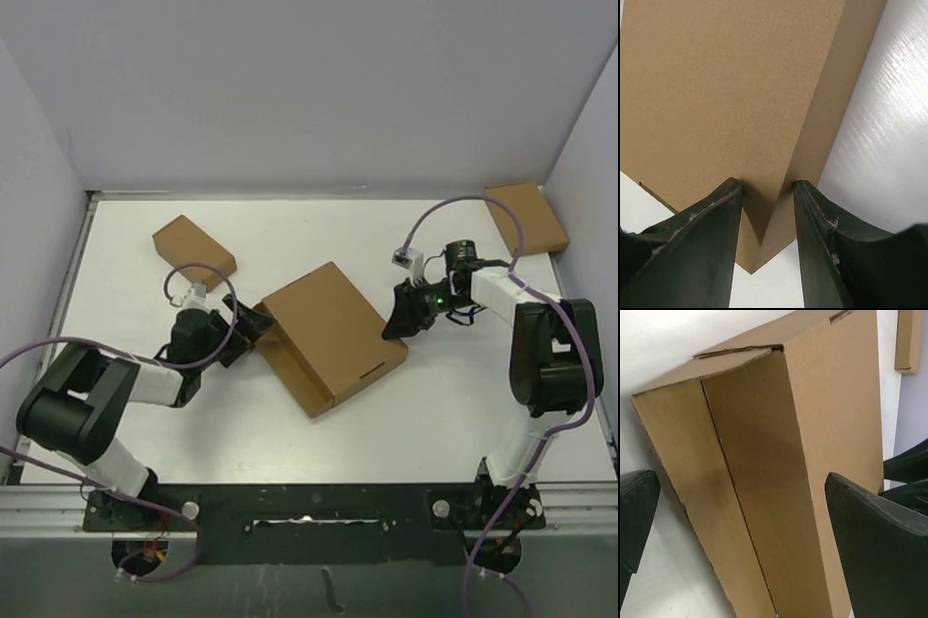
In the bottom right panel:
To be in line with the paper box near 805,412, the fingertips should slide 34 mm to the right.
